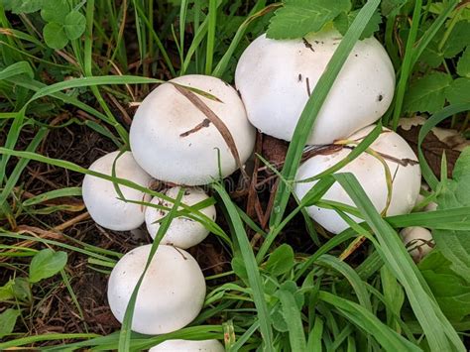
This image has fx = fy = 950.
Q1. Estimate, in the real 3D scene, the distance from the mushroom cluster @ (x=222, y=146) to the mushroom cap @ (x=298, y=75). Measure in centimeters.
A1. 6.5

Q2. Which sits in front relative to the camera, the spot at pixel (x=395, y=244) or the spot at pixel (x=135, y=220)?
A2. spot at pixel (x=395, y=244)

Q3. Please report the distance between the lens and the mushroom cap @ (x=298, y=75). Measure in centimeters.
A3. 58.5

Q4. What is the distance between the spot at pixel (x=209, y=195) and the spot at pixel (x=395, y=244), measured point to point? Measure in centimeters.
A4. 15.6

